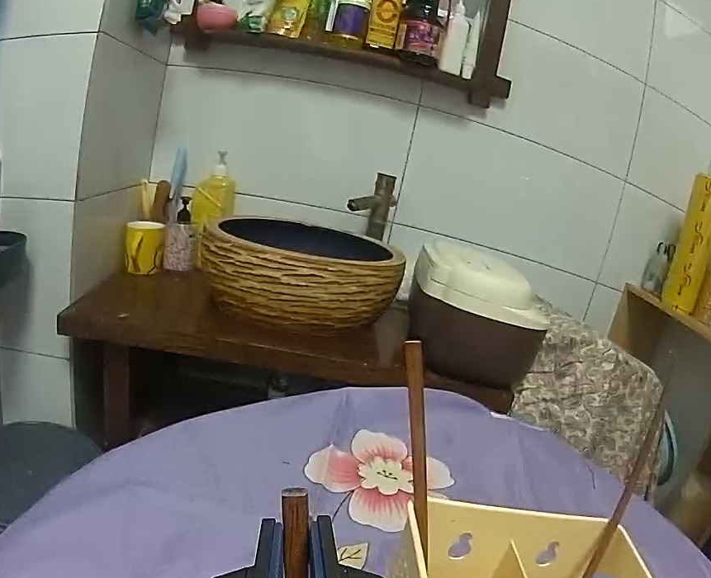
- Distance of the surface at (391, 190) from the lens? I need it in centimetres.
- About 111.9 cm
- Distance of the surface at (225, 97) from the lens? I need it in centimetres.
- About 110.8 cm
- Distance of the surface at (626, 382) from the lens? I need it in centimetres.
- About 85.9 cm
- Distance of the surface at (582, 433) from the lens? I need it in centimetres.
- About 82.3 cm
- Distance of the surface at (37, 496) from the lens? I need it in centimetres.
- About 63.8 cm
